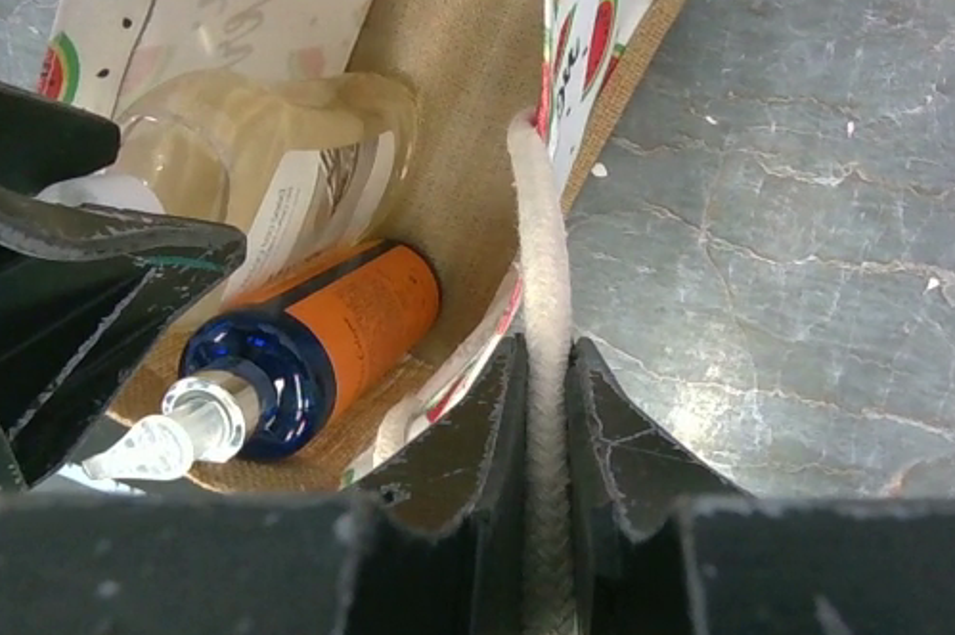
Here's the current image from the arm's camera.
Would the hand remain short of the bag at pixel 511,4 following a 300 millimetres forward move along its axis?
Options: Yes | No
No
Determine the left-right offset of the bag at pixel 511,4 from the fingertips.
0.017 metres to the left
